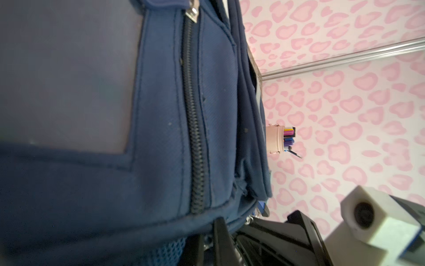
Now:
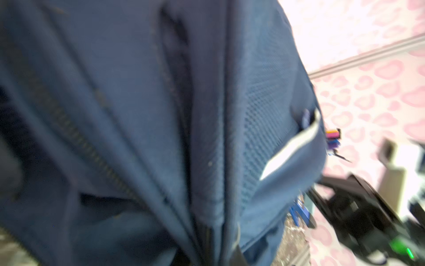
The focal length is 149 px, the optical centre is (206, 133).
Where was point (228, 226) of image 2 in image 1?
moved
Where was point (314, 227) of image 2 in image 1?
[267, 215]
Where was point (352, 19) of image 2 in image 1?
[313, 27]
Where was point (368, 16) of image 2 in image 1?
[325, 26]
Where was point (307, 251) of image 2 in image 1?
hidden
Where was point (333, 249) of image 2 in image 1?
hidden
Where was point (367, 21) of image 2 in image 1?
[323, 31]
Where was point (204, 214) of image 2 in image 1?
moved
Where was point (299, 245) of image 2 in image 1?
hidden
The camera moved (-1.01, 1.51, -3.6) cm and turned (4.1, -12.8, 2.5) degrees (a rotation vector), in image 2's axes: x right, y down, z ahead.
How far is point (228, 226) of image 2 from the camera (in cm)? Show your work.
Match in image 1: it moved, so can't triangulate
Depth by eye: about 6.3 cm
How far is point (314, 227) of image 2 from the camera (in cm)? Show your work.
Match in image 1: (267, 215)
Lens distortion: small, but non-square pixels can throw off triangulation
Depth by eye: about 51.8 cm
